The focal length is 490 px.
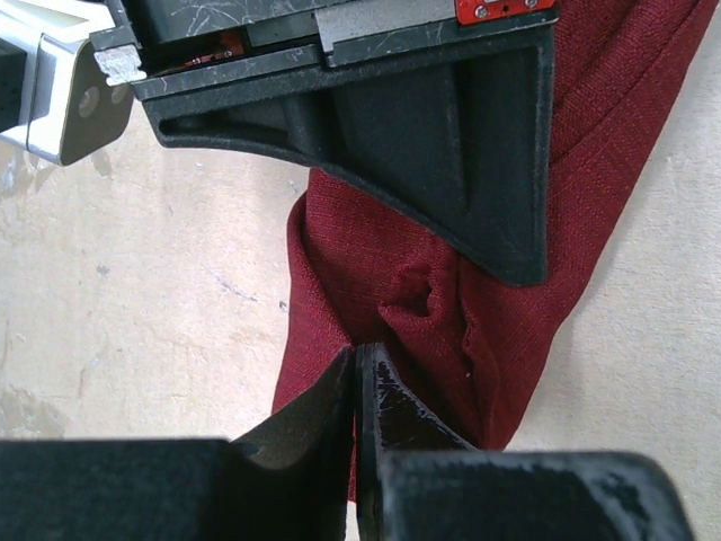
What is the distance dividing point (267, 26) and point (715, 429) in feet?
0.566

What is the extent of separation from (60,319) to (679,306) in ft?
1.057

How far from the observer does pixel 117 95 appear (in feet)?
0.536

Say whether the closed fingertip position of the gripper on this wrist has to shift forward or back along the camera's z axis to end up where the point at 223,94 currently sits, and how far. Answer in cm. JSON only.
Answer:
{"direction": "back", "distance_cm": 3.3}

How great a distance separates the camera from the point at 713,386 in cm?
14.4

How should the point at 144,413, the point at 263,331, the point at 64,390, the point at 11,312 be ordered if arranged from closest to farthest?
the point at 263,331 < the point at 144,413 < the point at 64,390 < the point at 11,312

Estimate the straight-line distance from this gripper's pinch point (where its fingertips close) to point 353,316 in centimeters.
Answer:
2.4

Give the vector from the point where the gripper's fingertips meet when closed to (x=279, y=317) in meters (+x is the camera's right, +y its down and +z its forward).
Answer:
(-0.038, -0.005, 0.075)

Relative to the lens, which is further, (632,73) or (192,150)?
(192,150)

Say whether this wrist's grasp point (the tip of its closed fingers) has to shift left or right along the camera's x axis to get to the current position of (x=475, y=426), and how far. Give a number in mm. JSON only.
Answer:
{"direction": "right", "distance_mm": 36}

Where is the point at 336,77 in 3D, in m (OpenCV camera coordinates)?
(-0.005, -0.043, 0.110)

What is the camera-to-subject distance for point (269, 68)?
0.363 ft

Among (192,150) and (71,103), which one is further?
(192,150)

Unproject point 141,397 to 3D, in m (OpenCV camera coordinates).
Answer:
(-0.118, 0.069, 0.268)

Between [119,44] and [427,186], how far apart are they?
0.080 m

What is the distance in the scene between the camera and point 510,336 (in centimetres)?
15.6

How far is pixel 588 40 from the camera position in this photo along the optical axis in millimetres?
139

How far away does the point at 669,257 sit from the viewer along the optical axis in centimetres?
15.0

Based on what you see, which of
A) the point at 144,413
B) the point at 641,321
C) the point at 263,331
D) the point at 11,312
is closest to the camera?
the point at 641,321

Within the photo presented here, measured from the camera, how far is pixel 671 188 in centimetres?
14.9

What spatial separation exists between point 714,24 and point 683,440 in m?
0.131

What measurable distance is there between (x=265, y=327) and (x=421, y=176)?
12.2cm

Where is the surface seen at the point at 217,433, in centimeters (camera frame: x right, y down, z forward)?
(-7.0, 8.0, 24.2)

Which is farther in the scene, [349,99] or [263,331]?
[263,331]

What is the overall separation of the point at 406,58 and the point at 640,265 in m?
0.105

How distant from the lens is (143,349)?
266 mm

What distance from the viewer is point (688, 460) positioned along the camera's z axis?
0.148 metres
